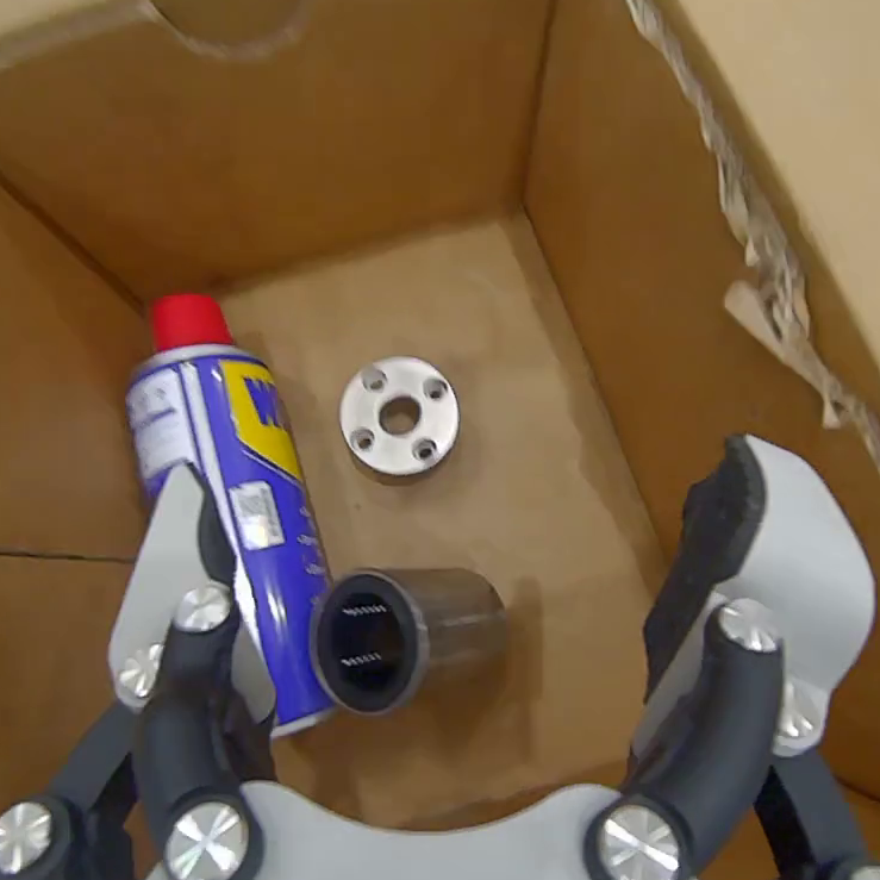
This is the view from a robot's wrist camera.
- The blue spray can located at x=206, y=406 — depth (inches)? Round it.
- 9 inches
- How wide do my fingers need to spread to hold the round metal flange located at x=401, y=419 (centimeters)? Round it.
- 6 centimeters
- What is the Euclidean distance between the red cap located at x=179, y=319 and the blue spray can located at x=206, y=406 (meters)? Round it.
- 0.05 meters
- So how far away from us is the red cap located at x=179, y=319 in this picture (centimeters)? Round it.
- 25 centimeters
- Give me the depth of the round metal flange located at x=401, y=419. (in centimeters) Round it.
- 28 centimeters
